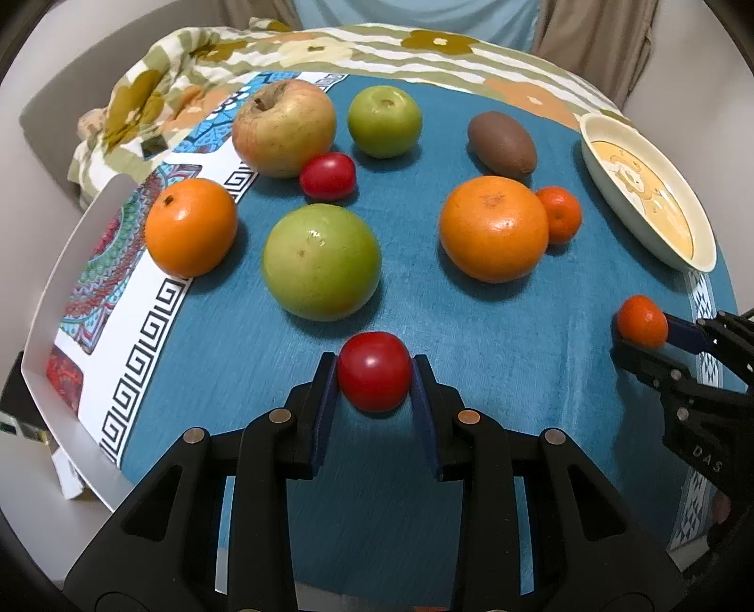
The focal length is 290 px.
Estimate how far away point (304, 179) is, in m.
0.17
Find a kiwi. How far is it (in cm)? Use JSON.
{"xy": [502, 141], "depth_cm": 16.6}
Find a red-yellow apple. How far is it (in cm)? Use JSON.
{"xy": [283, 127], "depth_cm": 14.3}
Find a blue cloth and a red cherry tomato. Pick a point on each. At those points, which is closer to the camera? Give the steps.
Blue cloth: pixel (424, 311), depth: about 14.7 cm
Red cherry tomato: pixel (375, 370), depth: about 10.4 cm
Comparison: 10.4 < 14.7
Closer to the camera: red cherry tomato
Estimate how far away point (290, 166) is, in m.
0.16
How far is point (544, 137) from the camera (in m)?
0.22
